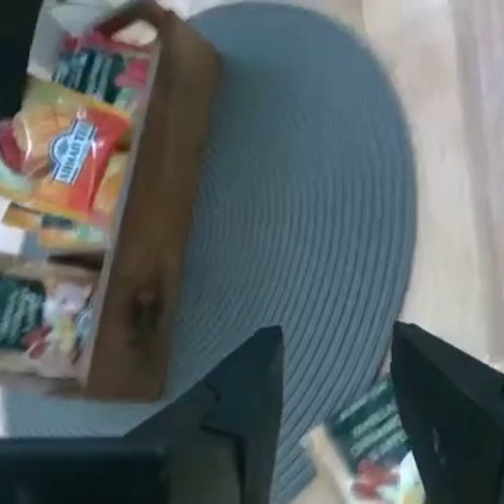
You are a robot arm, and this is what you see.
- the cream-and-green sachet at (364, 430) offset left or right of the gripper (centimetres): right by 2.0
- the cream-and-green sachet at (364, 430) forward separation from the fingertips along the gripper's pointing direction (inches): 2.0
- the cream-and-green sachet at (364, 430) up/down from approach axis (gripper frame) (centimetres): down by 7.3
